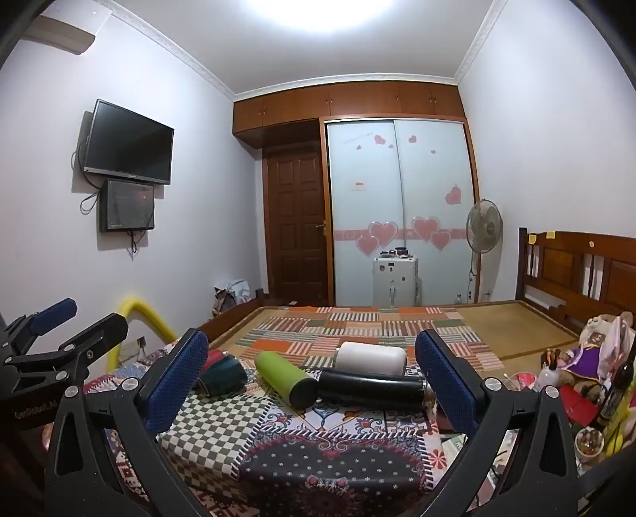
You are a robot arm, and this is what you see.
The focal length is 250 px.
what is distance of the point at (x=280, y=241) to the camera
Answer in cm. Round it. Somewhere near 313 centimeters.
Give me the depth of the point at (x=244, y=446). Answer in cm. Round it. It's roughly 29 centimeters from the lens.
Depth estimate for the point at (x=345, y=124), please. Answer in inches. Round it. The point at (x=345, y=124) sits about 87 inches away.
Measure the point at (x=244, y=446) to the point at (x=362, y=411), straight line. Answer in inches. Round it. My estimate is 8 inches.
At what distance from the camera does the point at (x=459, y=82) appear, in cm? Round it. 171 centimeters.
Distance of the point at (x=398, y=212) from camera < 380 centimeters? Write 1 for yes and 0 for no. 1
